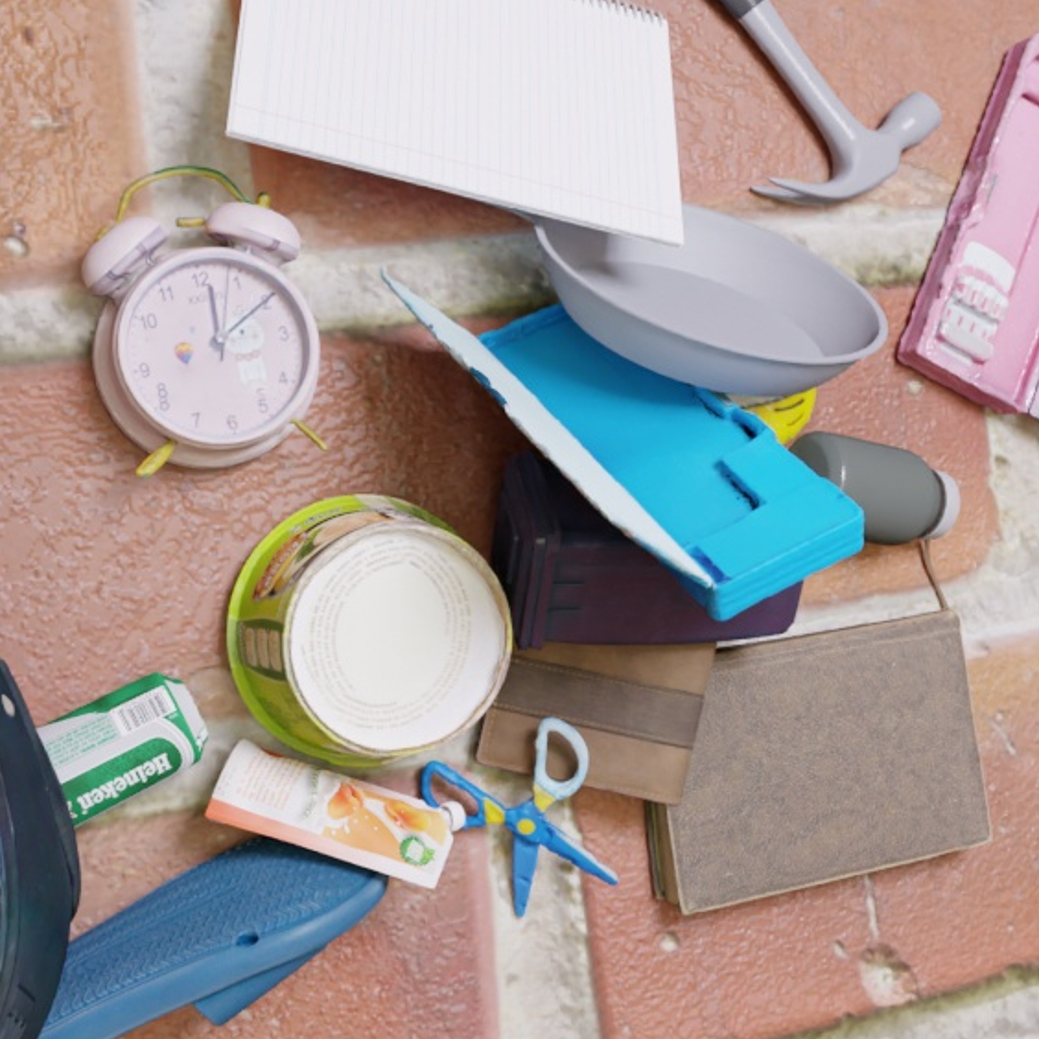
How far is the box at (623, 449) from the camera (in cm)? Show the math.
Opposite edges: (386, 275), (749, 610)
Physical size ≈ 25.2 cm
Apparent size = √((749 - 386)² + (610 - 275)²) = 494 px
Focal length ≈ 1690 px
Depth = focal length · physical size / apparent size = 1690 · 25.2 / 494 = 86.2 cm
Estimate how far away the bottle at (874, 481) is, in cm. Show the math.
Opposite edges: (789, 448), (958, 491)
Physical size ≈ 10.4 cm
Apparent size = √((958 - 789)² + (491 - 448)²) = 174 px
Depth = focal length · physical size / apparent size = 1690 · 10.4 / 174 = 101.0 cm
